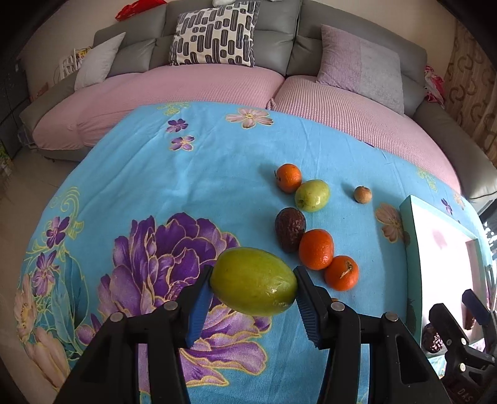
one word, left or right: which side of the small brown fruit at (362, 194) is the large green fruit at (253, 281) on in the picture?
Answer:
left
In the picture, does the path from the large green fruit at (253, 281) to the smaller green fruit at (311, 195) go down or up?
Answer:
up
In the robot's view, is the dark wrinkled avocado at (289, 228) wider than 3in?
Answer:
nope
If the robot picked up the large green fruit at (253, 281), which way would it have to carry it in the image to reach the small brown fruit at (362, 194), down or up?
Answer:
up
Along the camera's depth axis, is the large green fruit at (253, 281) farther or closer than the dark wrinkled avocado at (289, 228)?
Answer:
closer
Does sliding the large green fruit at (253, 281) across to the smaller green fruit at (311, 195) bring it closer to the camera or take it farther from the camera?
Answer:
farther
